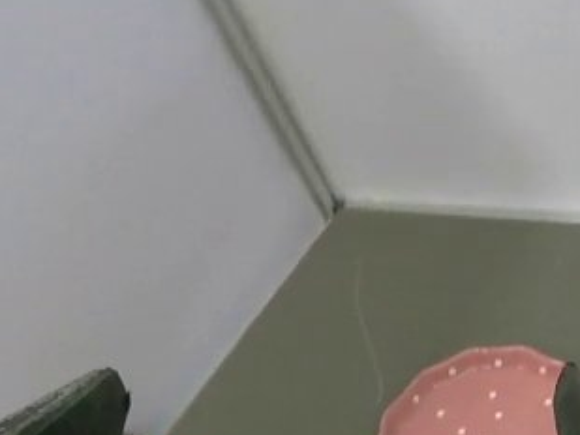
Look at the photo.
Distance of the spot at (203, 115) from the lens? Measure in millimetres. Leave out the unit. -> 910
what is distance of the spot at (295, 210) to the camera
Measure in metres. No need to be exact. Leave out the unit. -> 1.03
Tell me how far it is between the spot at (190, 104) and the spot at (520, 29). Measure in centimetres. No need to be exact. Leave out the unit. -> 39
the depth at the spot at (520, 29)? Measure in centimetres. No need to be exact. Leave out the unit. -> 71
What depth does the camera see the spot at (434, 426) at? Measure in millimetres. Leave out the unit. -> 646
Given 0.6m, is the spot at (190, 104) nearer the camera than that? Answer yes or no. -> No
